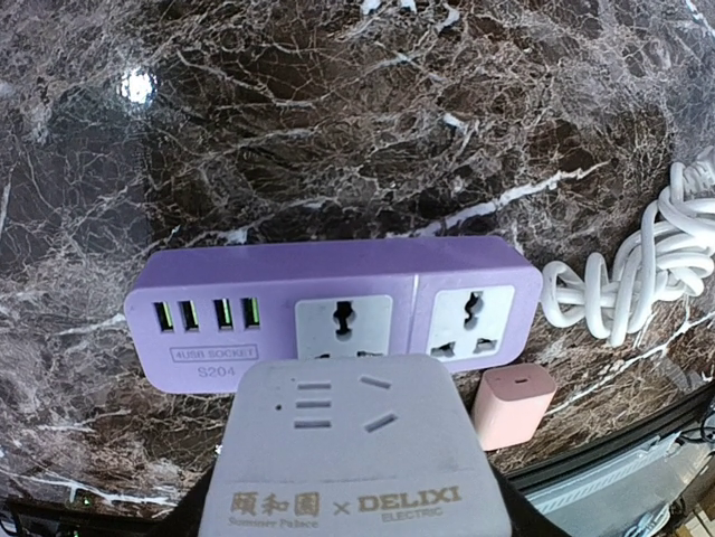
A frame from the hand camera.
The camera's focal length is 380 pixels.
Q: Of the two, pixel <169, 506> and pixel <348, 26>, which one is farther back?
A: pixel <169, 506>
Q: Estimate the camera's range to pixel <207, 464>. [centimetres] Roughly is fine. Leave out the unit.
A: 20
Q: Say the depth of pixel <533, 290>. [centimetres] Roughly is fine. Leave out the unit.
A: 14
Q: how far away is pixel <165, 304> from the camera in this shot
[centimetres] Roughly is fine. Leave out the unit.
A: 12
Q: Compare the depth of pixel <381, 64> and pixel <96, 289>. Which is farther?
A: pixel <96, 289>
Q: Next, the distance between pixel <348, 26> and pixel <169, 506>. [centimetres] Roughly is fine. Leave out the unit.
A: 31
